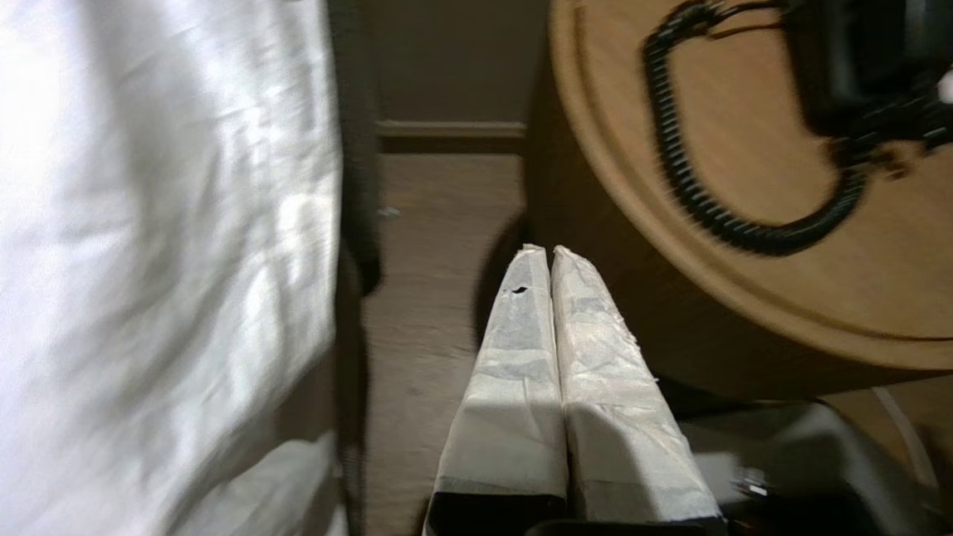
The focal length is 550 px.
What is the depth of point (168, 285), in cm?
21.6
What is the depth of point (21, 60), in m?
0.177
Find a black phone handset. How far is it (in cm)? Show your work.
Position in the image: (871, 34)
Opposite edges: (654, 121), (942, 121)
Span in pixels = 942 − 654 = 288 px
Actual span ≈ 16.5 cm
Depth = focal length × actual span / span in pixels = 550 × 16.5 / 288 = 31.5 cm
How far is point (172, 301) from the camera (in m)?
0.218
